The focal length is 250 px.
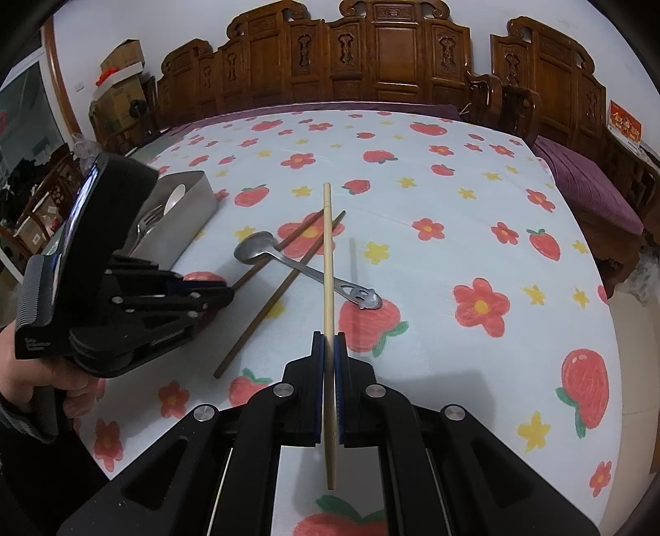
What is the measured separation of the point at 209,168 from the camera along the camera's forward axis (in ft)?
1.383

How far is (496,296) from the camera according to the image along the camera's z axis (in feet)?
0.621

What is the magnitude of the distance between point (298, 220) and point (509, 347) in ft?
0.802

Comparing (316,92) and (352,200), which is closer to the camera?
(352,200)

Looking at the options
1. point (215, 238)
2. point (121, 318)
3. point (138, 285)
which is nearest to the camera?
point (121, 318)

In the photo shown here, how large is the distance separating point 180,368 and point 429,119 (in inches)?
25.34

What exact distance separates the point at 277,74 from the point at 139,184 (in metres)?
1.433

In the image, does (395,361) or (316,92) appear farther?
(316,92)

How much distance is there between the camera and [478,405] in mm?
139

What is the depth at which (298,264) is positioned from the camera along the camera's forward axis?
0.761ft

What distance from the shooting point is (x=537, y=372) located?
0.141m

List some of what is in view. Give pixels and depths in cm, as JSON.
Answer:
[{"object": "pale chopstick", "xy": [328, 264], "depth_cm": 14.7}, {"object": "tablecloth", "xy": [453, 198], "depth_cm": 27.7}]

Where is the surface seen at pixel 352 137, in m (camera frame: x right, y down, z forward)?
(0.044, -0.260, 0.417)

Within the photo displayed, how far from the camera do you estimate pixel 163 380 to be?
6.85 inches

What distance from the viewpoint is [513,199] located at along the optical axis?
270 mm

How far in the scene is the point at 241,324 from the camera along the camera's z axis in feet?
0.665

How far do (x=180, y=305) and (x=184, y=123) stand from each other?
194.7 cm

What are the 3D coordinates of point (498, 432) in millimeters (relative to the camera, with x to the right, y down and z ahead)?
(118, 107, 122)
